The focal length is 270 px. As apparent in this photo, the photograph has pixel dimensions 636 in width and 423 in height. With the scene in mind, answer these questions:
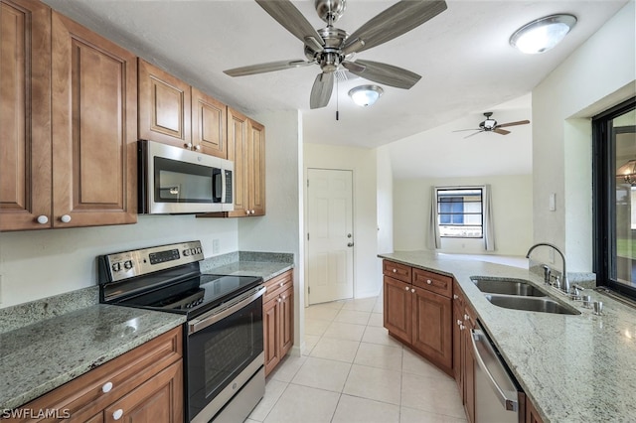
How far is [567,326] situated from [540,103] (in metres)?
1.71

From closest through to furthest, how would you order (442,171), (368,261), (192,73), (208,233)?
(192,73) < (208,233) < (368,261) < (442,171)

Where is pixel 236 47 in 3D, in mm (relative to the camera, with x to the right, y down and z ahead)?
(-482, -967, 1609)

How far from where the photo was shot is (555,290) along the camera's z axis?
171 centimetres

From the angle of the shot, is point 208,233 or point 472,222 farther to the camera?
point 472,222

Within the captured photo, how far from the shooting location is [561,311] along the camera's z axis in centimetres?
154

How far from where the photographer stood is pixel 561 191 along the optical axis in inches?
72.9

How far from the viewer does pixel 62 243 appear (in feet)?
4.56

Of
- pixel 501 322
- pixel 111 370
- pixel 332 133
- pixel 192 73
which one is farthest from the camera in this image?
pixel 332 133

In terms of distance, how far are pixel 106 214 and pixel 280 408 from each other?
5.53ft

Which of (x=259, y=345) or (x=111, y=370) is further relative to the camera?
(x=259, y=345)

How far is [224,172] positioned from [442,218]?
7201 millimetres

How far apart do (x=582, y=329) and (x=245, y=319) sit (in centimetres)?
178

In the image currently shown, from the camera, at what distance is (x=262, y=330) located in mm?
2066

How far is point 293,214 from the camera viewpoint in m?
2.65

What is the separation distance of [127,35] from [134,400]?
5.96ft

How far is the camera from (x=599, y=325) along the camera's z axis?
1231mm

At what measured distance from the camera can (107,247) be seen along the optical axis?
1597mm

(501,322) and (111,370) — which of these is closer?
(111,370)

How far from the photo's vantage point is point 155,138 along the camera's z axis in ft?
5.10

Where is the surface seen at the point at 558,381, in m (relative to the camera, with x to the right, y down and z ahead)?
(0.75, 0.53, 0.85)

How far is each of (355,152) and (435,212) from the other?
445 centimetres

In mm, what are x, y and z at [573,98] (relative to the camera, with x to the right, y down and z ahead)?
(1604, -707, 1715)
